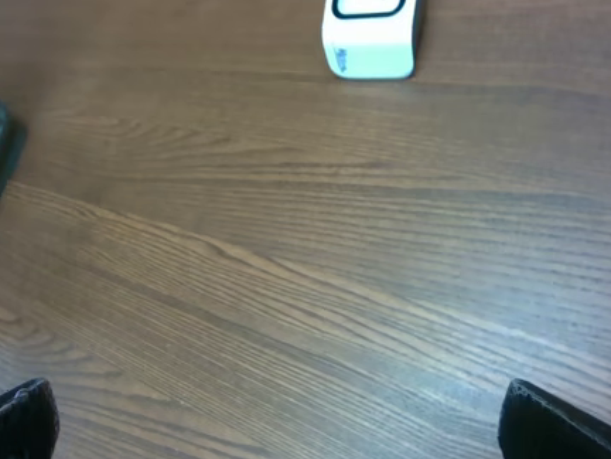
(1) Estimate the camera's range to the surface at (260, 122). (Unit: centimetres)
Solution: 52.4 cm
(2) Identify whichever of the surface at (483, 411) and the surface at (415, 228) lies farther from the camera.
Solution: the surface at (415, 228)
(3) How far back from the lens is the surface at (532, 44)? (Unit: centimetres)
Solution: 44.9 cm
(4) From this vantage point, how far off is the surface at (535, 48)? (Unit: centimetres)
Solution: 44.6 cm
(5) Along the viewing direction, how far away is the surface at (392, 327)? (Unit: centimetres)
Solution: 39.6 cm
